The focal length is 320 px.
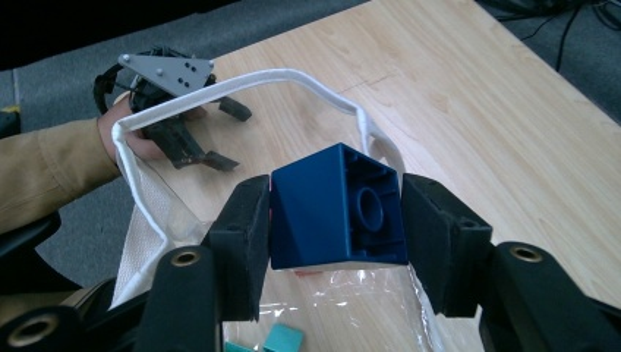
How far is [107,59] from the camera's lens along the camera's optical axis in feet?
4.651

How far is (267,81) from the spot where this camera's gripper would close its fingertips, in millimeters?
165

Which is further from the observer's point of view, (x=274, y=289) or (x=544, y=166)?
(x=544, y=166)

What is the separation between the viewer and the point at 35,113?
50.85 inches

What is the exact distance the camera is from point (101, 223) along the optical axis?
106.6cm

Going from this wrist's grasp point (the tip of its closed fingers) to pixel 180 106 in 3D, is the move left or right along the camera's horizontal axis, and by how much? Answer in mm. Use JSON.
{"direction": "left", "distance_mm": 104}

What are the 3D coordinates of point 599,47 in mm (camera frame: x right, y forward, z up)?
(1212, 1326, 536)

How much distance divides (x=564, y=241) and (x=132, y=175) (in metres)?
0.427

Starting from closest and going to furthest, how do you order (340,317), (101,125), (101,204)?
(340,317) < (101,125) < (101,204)

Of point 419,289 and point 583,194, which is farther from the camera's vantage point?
point 583,194

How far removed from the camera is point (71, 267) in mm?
1006

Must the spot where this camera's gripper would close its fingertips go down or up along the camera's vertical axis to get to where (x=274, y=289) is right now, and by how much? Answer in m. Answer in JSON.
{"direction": "down", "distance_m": 0.115}

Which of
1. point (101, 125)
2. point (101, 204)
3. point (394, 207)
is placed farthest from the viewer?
point (101, 204)

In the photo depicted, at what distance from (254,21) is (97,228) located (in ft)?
3.483

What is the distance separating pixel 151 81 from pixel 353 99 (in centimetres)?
26.2

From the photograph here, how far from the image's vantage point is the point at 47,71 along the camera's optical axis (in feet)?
4.585

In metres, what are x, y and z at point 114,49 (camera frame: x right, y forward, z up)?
(-0.892, 1.445, 0.580)

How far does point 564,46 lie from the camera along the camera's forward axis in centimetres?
134.2

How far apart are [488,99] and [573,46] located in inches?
52.03

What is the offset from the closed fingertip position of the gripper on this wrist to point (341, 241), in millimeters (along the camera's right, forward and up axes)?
(-1, -37, -9)

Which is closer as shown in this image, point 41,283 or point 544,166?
point 544,166

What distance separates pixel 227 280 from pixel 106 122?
38.9cm

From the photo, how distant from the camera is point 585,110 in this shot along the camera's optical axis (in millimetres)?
427

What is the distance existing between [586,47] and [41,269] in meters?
1.897

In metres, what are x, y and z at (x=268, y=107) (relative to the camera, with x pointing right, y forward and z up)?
(-0.059, 0.453, 0.097)

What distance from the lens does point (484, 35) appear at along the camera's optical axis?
1.634ft

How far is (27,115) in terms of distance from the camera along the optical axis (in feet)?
4.226
